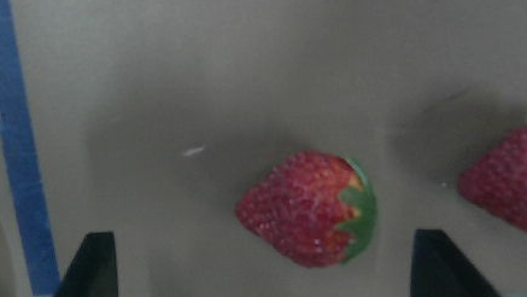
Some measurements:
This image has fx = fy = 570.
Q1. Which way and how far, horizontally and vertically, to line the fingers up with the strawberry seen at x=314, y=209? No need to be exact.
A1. 1 cm to the right; 2 cm up

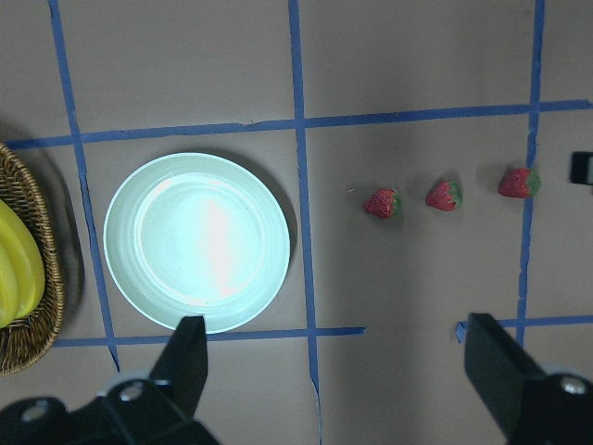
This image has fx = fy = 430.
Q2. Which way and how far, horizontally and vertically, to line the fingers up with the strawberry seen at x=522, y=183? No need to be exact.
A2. 20 cm to the right; 2 cm up

